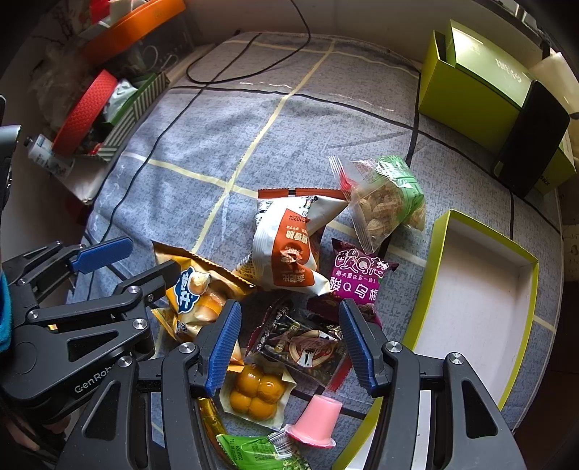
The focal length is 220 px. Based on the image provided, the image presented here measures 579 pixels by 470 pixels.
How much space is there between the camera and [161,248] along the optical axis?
17.5 centimetres

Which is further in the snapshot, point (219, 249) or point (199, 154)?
point (199, 154)

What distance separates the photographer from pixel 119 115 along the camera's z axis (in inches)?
10.85

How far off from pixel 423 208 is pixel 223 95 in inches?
12.31

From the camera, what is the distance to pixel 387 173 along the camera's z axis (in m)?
0.146

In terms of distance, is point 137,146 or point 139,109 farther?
point 139,109

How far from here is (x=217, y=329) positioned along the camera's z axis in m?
0.089

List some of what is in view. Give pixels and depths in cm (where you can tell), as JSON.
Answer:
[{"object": "empty green tray", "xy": [521, 266]}, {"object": "dark packet", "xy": [304, 343], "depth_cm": 16.2}]

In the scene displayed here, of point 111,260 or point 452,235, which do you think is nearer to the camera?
point 111,260

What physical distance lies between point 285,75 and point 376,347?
0.361 meters

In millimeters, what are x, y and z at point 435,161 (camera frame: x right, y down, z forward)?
(169, -97, 203)

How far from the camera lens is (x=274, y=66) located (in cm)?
28.2

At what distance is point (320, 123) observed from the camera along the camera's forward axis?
23.3 centimetres

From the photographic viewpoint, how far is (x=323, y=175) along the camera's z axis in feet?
0.709

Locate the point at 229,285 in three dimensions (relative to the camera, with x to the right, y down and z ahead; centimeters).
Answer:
(-4.4, 3.0, 15.9)

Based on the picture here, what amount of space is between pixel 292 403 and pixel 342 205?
7.08 inches

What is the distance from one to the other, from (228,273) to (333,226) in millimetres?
103

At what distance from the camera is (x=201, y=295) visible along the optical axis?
0.509 ft
